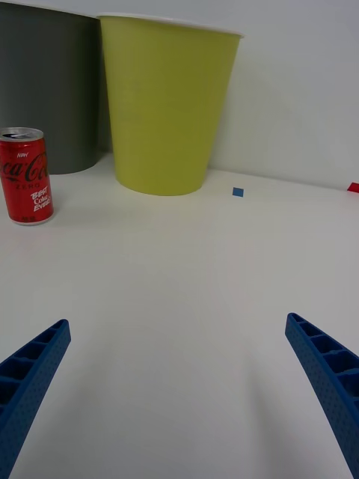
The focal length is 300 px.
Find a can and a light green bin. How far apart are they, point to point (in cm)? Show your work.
Can: at (25, 186), depth ≈ 32.6 cm
Light green bin: at (167, 105), depth ≈ 39.0 cm
Offset in the image plane ≈ 19.8 cm
Depth offset = 39.0 - 32.6 = 6.4 cm
Total distance = √(offset in the image plane² + depth offset²) = √(19.8² + 6.4²) = 20.8 cm
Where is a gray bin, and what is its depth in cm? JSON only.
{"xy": [48, 90], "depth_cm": 42.0}
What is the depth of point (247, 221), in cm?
42.7
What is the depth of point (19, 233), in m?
0.339
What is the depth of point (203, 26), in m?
0.337
